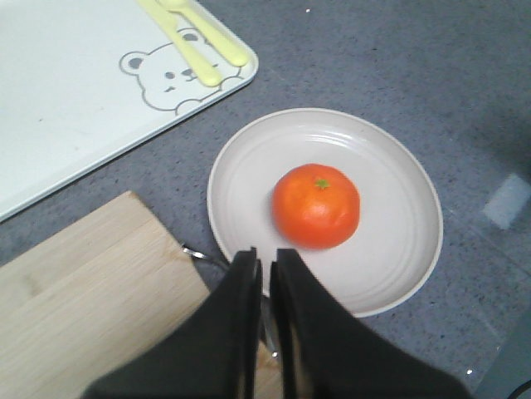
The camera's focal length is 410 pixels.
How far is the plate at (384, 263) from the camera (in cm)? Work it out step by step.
Physical size: about 20.0 cm
Edge pixels: (209, 179), (441, 237)
Apparent size = sqrt((441 - 209)^2 + (237 - 179)^2) = 239 px
Depth = focal length * physical size / apparent size = 410 * 20.0 / 239 = 34.3 cm
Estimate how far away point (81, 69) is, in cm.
41.6
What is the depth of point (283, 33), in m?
0.487
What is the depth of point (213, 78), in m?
0.423
